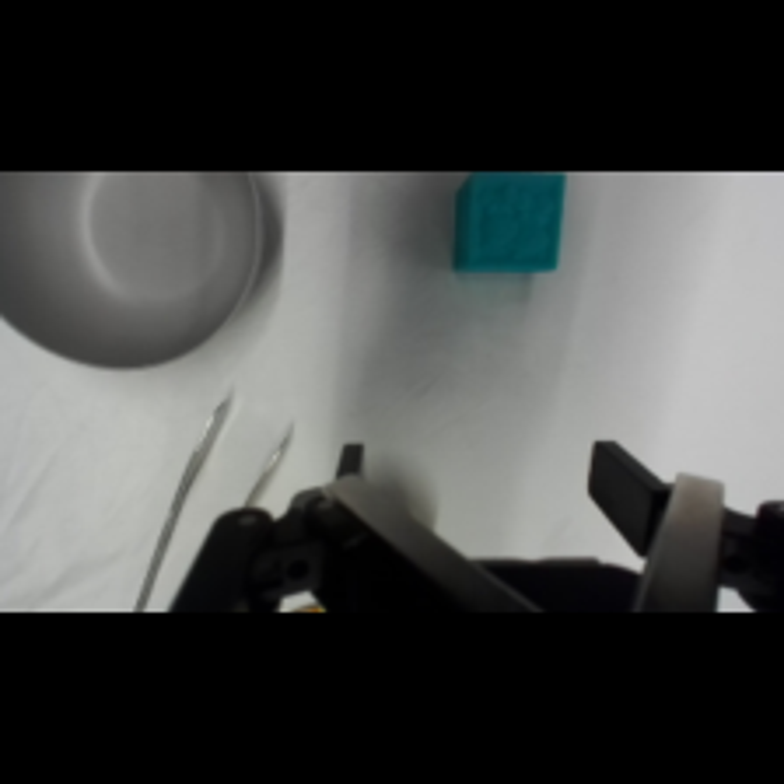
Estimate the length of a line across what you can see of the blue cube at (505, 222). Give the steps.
Physical span ≈ 5.9 cm
Edge pixels: (460, 222), (561, 222)
Span in pixels = 561 - 460 = 101 px
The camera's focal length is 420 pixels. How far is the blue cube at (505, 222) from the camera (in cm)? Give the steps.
Depth = focal length * physical span / span in pixels = 420 * 5.9 / 101 = 24.5 cm
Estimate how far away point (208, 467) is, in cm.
33.3
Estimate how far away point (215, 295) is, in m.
0.296
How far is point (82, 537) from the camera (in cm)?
34.4
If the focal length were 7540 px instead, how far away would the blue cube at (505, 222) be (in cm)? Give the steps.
Depth = focal length * physical span / span in pixels = 7540 * 5.9 / 101 = 440.5 cm
